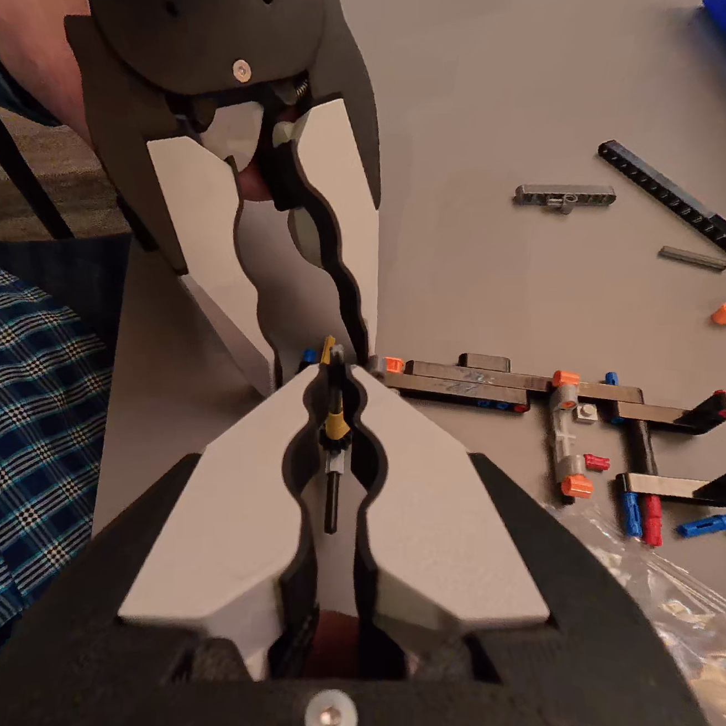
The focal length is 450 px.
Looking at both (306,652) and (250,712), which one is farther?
(306,652)

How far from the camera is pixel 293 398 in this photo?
11.1 centimetres

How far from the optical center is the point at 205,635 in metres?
0.057

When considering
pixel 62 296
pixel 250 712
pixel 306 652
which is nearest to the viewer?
pixel 250 712

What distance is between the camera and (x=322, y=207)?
0.179 meters

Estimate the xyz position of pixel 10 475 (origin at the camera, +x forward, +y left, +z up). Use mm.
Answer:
(176, 151, -48)

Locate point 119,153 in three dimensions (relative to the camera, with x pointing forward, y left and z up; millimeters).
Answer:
(138, 75, 63)

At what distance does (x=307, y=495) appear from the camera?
0.175 meters

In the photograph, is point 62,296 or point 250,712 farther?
point 62,296

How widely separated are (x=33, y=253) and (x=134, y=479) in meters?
0.173

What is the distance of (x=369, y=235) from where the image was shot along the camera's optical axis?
0.188 meters

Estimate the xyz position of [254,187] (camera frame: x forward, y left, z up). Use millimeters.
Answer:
(200, 49, 75)

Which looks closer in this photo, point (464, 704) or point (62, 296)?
point (464, 704)

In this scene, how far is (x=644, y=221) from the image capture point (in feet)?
0.896

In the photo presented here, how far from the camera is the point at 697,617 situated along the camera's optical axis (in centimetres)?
15.5

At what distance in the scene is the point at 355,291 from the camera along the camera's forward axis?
0.188 meters

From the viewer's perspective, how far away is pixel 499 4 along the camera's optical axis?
419mm

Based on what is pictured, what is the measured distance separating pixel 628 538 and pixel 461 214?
189 millimetres

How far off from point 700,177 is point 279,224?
255 mm

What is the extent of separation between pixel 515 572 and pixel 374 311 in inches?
5.51

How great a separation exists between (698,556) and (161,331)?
0.814ft

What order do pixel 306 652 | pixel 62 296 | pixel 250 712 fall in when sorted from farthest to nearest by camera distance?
pixel 62 296, pixel 306 652, pixel 250 712
